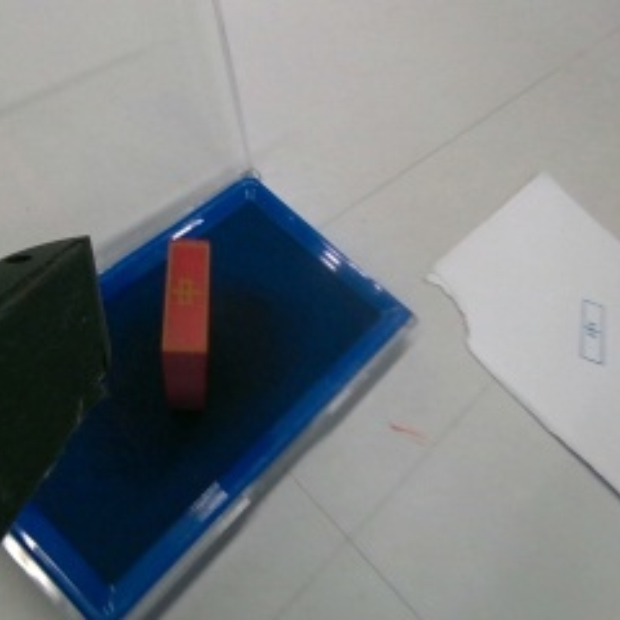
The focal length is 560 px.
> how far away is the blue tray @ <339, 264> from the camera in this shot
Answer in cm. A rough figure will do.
20
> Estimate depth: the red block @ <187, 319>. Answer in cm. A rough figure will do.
15
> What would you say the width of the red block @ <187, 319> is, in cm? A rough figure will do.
1
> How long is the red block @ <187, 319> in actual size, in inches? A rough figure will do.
2
